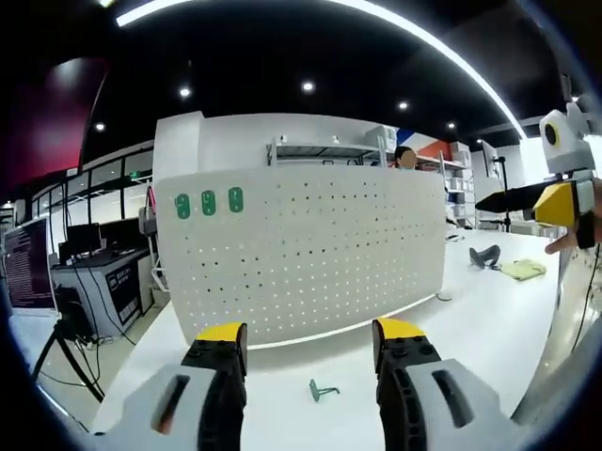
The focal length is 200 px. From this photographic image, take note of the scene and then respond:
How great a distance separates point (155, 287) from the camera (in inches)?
59.01

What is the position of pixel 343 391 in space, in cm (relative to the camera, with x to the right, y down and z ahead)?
(6.1, 26.1, 23.8)

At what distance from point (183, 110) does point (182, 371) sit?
11.416 ft

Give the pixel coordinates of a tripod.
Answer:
(81, 372)

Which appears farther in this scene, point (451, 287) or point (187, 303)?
point (451, 287)

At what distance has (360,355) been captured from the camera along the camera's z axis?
32.5 centimetres

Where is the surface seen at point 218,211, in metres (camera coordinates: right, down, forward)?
(-0.156, -0.032, 0.329)

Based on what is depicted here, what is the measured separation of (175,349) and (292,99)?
3185 mm

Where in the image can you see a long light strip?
(443, 48)

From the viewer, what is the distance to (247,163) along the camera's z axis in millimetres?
2608

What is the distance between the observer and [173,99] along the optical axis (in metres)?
1.963

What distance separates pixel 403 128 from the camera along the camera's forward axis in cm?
338.4

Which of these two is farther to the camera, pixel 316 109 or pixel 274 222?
pixel 316 109

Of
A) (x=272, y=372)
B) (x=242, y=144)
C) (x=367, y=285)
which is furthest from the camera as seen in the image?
(x=242, y=144)

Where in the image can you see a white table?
(470,329)

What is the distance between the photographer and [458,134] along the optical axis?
3.407m

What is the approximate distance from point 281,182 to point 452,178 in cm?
412.0

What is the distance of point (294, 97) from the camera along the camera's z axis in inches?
99.59

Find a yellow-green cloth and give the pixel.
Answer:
(523, 270)

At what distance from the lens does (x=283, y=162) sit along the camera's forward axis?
2716 millimetres

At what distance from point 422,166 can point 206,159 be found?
3734 mm
